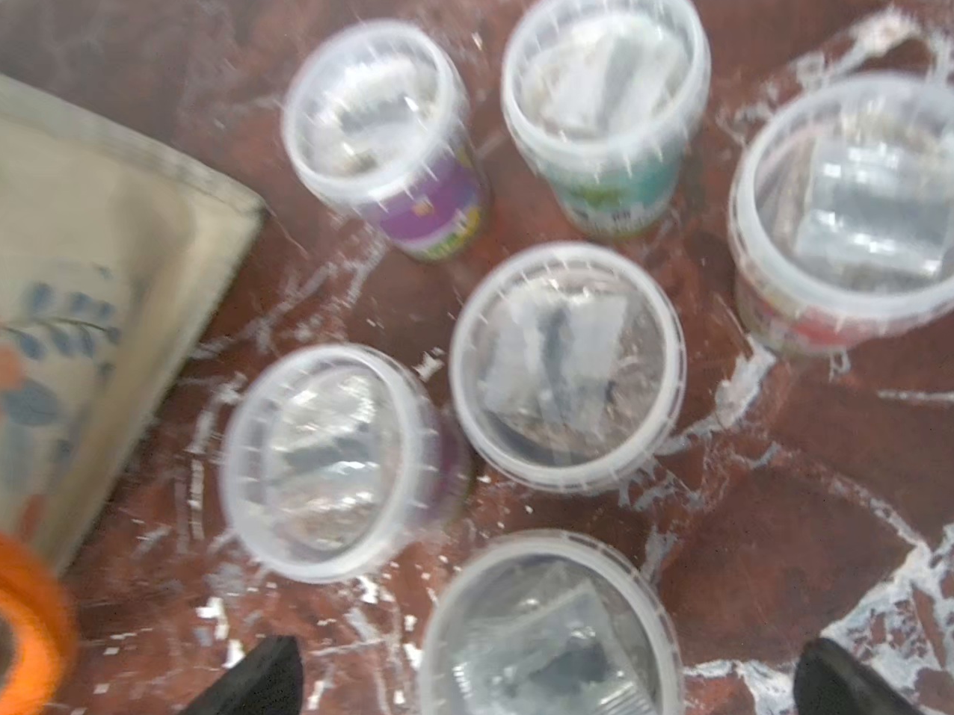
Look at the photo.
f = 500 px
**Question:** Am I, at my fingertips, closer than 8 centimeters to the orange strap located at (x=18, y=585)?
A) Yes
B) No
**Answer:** B

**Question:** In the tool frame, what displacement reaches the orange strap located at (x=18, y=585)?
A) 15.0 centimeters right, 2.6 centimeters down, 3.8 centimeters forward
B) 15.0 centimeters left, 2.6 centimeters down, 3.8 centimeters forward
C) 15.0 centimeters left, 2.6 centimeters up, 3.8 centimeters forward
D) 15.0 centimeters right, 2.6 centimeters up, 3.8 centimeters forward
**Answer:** B

